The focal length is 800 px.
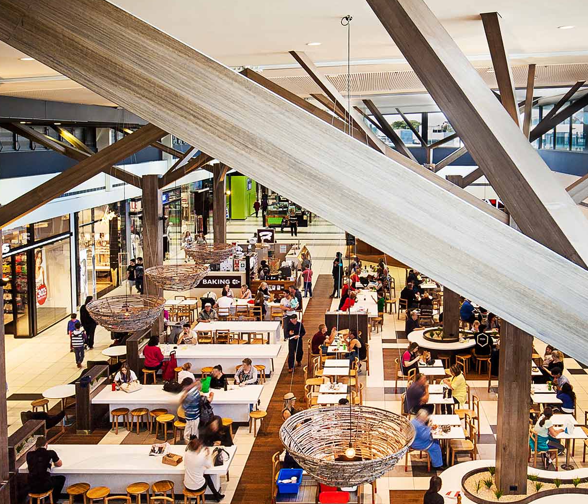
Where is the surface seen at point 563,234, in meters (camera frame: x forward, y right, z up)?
(2.26, 0.76, 0.05)

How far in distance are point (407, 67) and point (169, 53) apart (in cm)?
874

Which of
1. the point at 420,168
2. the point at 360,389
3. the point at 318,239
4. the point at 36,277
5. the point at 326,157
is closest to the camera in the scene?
the point at 326,157

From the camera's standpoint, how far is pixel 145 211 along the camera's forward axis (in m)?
17.5

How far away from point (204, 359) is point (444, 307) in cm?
548

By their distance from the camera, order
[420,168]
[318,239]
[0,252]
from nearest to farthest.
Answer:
[420,168]
[0,252]
[318,239]

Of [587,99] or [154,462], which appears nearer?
[154,462]

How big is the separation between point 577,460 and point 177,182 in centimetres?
2077

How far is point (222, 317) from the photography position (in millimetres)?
18670

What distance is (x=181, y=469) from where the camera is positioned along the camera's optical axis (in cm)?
982

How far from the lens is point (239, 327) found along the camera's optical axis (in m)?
16.8

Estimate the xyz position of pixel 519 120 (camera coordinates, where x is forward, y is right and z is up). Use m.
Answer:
(9.25, 2.57, 1.48)

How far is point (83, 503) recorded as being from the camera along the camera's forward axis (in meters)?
9.91

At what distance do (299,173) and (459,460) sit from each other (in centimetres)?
1038

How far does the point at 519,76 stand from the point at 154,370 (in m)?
7.83

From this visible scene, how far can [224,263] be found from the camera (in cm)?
2504

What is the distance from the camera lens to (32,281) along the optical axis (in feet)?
62.8

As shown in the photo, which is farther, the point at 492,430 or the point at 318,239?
the point at 318,239

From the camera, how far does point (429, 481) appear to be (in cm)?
976

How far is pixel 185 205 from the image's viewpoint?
39.1 m

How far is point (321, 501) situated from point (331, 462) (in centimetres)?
312

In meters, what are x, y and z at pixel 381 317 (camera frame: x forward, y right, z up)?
(20.40, 2.23, -1.68)

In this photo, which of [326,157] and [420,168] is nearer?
[326,157]
